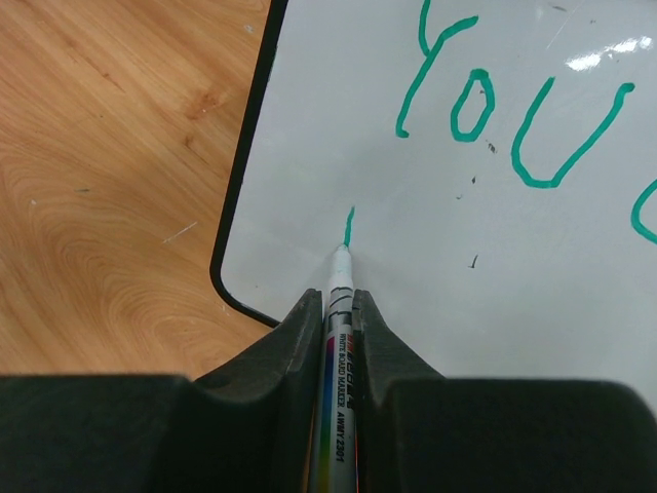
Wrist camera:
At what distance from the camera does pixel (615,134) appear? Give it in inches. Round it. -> Approximately 6 in.
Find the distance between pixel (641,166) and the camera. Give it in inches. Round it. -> Approximately 6 in.
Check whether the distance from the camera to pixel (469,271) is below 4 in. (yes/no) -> No.
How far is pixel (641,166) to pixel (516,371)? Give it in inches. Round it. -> Approximately 4 in.
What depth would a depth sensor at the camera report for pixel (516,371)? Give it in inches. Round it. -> Approximately 8 in.
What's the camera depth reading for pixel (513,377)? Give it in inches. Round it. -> Approximately 8 in.
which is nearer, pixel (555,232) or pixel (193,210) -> Pixel (555,232).
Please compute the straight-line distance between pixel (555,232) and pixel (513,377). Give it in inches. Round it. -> Approximately 3 in.
